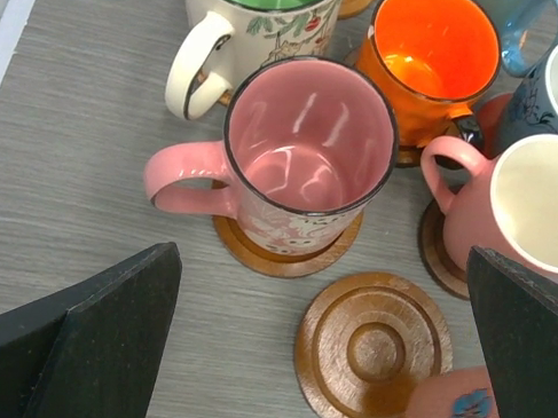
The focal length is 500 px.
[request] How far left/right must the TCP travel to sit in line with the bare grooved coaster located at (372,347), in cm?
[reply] 3.2 centimetres to the right.
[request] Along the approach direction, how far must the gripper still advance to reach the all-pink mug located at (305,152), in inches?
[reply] About 6.5 inches.
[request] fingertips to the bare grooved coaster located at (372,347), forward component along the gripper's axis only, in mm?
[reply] About 55 millimetres.
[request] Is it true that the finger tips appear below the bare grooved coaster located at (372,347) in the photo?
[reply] No.
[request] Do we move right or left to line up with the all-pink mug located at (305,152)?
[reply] Left.
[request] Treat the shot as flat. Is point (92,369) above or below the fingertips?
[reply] Below.
